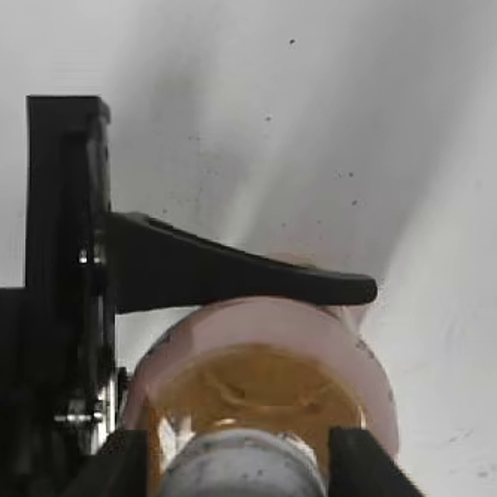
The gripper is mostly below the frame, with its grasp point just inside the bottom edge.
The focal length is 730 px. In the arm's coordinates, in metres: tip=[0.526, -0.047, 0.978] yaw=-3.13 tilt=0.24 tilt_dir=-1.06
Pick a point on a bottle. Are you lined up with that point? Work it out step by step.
Bottle: pixel (239, 394)
Going straight down, the gripper lands at: (241, 484)
Gap right in the image ≈ -0.003 m
Gap up in the image ≈ 0.006 m
Image right, in the arm's axes = (cos(yaw), sin(yaw)) = (cos(-3.13), sin(-3.13)) = (-1.000, -0.012)
Image up, in the arm's axes = (-sin(yaw), cos(yaw)) = (0.012, -1.000)
Move = gap right × image right + gap up × image up = -0.003 × (-1.000, -0.012) + 0.006 × (0.012, -1.000) = (0.003, -0.006) m
Goal = tip + move = (0.526, -0.047) + (0.003, -0.006) = (0.529, -0.053) m
Length of the move = √(0.003² + (-0.006)²) = 0.007 m
Lined up (within 0.02 m)? 0.007 < 0.02, so yes
